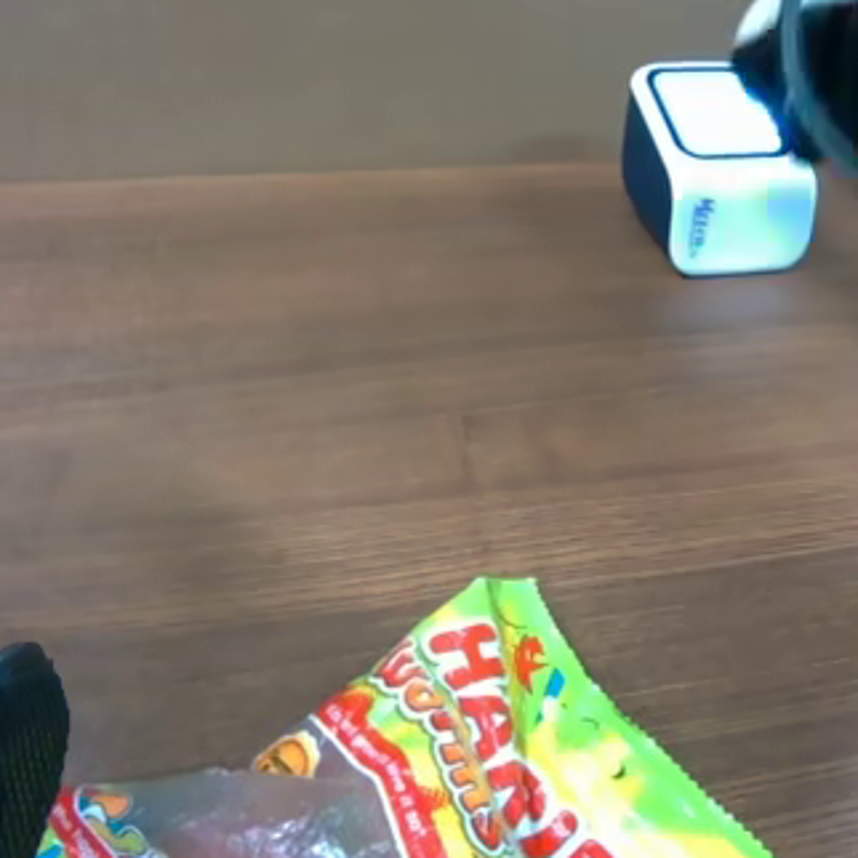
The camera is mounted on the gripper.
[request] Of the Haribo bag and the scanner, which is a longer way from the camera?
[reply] scanner
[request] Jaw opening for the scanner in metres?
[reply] 0.115
